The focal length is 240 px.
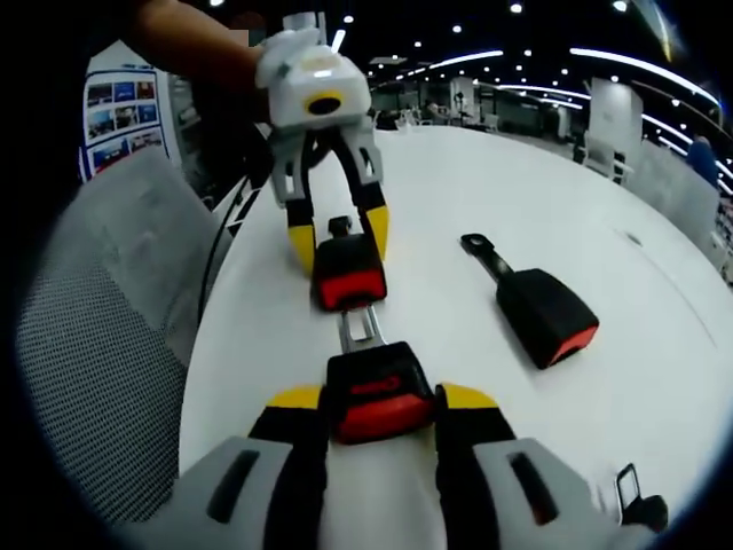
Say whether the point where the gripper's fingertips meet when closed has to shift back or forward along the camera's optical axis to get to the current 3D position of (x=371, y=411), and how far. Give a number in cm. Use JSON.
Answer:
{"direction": "back", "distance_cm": 2.9}

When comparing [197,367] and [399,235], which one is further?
[399,235]

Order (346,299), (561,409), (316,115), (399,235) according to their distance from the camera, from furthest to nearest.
(399,235), (346,299), (316,115), (561,409)

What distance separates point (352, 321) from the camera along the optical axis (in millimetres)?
167

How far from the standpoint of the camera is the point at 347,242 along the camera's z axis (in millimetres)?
196

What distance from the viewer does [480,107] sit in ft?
13.539

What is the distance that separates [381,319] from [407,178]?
1.087 feet

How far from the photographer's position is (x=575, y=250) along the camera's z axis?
0.695 feet

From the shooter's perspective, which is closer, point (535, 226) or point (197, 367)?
point (197, 367)

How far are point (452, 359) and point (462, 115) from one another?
5748 mm

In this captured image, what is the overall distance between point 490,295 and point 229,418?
203 mm

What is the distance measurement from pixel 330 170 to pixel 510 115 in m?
5.945

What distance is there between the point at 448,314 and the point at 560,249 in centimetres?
17.8

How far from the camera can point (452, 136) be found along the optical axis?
88.6 centimetres

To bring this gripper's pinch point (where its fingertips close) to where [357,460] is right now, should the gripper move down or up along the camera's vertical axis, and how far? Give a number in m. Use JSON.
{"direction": "down", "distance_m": 0.025}

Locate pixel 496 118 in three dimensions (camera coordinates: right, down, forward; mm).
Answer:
(2737, -3652, 3998)

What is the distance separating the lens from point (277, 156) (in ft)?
0.565

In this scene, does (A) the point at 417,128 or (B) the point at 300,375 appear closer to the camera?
(B) the point at 300,375

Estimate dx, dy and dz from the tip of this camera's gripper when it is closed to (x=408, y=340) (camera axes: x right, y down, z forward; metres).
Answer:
(0.018, -0.024, 0.025)

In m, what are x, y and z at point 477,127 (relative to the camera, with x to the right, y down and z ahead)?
(2.218, -3.322, 4.111)

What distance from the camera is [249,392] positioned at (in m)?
0.126

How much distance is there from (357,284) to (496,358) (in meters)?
0.104

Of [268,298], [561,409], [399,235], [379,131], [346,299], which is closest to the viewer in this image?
[561,409]

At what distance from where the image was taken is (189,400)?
11.7 cm

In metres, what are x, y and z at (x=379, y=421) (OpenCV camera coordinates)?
(0.003, 0.062, 0.096)

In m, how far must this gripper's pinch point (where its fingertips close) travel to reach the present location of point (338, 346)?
0.042

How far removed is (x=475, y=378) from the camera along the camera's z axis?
0.124 m
